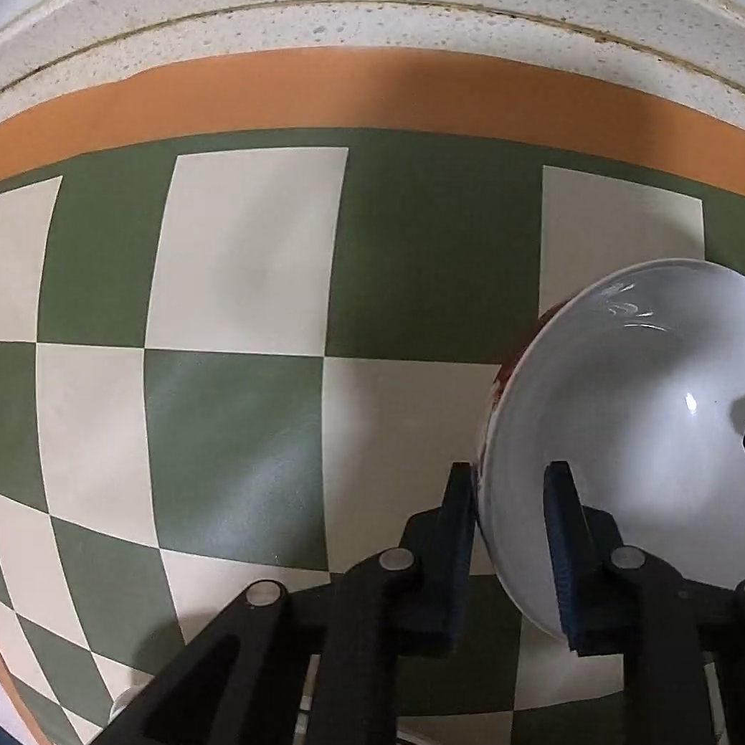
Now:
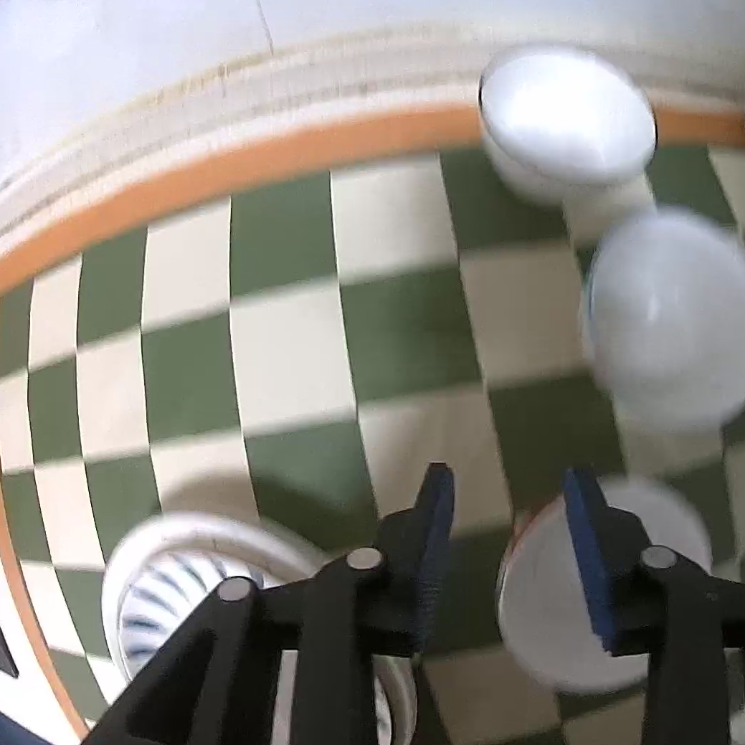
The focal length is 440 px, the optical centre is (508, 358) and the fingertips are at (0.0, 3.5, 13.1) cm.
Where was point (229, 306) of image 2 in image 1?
[325, 354]
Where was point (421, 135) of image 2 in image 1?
[680, 159]
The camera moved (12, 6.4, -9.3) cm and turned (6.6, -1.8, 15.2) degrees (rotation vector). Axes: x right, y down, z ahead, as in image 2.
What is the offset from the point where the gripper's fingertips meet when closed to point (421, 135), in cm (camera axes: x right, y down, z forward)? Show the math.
Same point in image 1: (680, 159)
Lens distortion: too large to triangulate
Estimated depth ≈ 27.5 cm
Right of the camera ≈ -6.1 cm
Down from the camera ≈ -15.6 cm
Offset = (right, down, depth) − fingertips = (-6.1, -15.6, 27.5) − (0.0, 3.5, 13.1) = (-6.1, -19.1, 14.4) cm
Would the fingertips close on that exact spot? no
